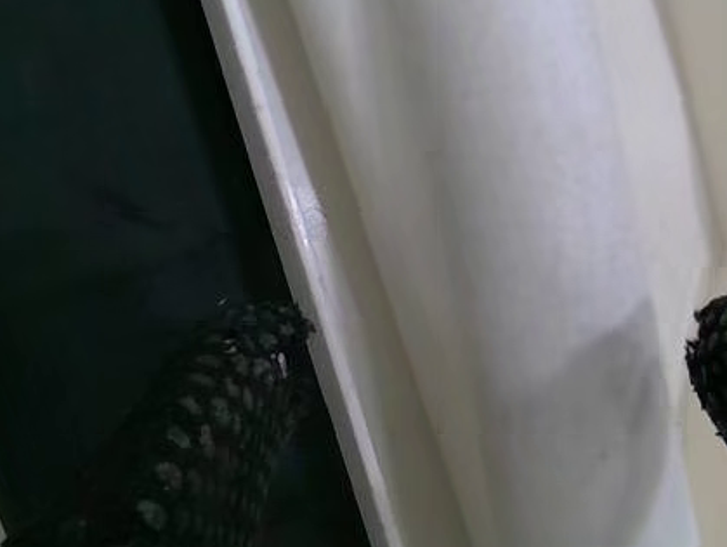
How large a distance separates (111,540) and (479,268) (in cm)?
5.6

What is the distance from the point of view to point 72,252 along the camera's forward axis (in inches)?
5.48

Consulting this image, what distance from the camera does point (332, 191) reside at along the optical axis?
0.119 metres

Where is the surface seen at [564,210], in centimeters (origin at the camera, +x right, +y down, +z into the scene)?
(2.6, -0.8, 9.0)

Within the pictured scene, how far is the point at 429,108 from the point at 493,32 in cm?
1.3

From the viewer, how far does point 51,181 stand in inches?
5.46

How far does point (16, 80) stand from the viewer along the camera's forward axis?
138 mm

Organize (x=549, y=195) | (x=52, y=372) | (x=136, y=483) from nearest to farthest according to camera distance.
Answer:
1. (x=136, y=483)
2. (x=549, y=195)
3. (x=52, y=372)

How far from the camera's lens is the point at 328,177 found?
119 mm

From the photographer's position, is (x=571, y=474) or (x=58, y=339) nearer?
(x=571, y=474)

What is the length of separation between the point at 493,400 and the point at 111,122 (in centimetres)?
9.1

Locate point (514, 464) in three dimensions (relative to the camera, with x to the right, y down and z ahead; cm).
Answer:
(2.2, 2.8, 10.1)

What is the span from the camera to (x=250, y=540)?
0.081 meters

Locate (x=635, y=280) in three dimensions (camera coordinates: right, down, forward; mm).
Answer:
(38, 1, 95)

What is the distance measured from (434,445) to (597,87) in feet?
0.216

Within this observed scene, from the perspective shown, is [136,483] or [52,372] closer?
[136,483]

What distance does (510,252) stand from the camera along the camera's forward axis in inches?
3.66

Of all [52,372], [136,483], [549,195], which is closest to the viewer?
[136,483]

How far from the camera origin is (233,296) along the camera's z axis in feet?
0.475

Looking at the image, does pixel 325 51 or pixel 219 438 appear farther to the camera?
pixel 325 51

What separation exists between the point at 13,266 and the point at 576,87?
0.106m

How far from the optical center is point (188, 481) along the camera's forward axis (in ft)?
0.224
